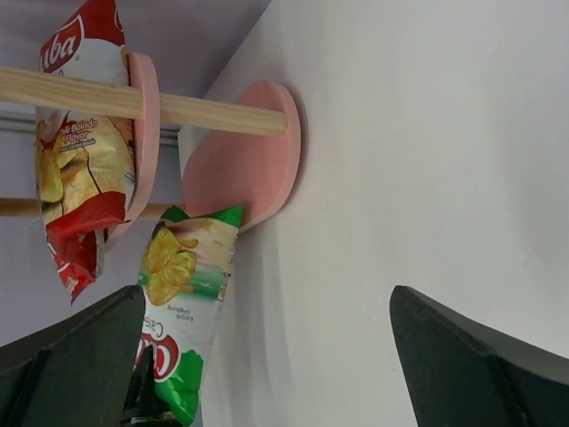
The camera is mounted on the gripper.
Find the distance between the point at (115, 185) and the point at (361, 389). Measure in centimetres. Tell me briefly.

Around 31.4 centimeters, point to point.

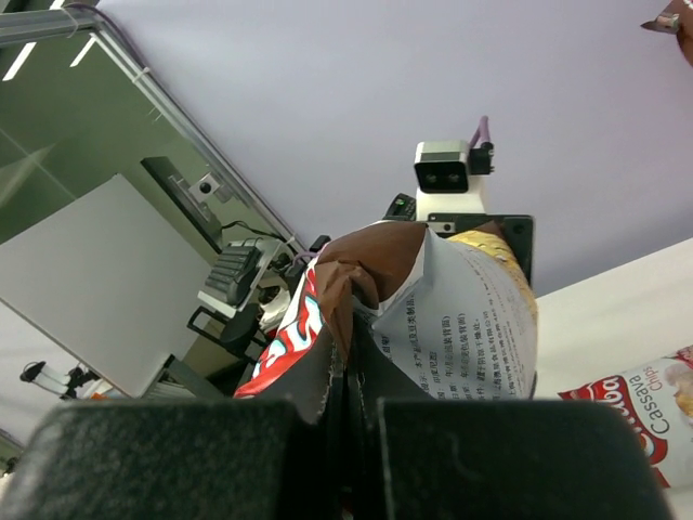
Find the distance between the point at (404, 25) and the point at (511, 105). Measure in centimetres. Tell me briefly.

Around 22.0 centimeters, point to point.

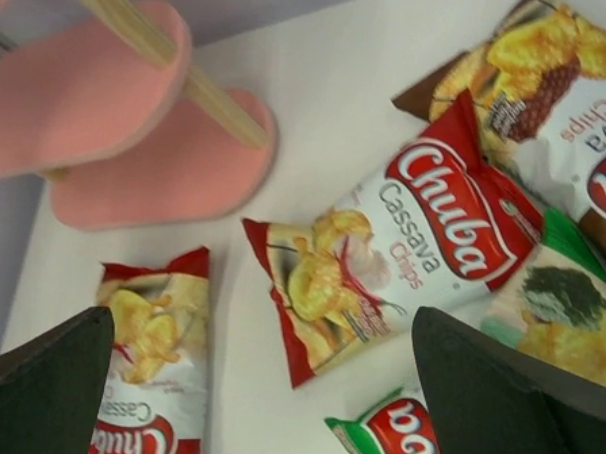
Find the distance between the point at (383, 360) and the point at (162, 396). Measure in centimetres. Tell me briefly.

Around 22.7 centimeters, point to point.

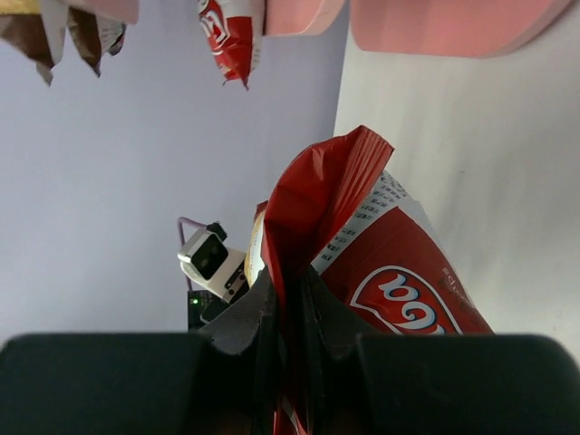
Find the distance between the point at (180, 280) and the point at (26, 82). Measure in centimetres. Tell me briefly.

Around 48.2 centimeters, point to point.

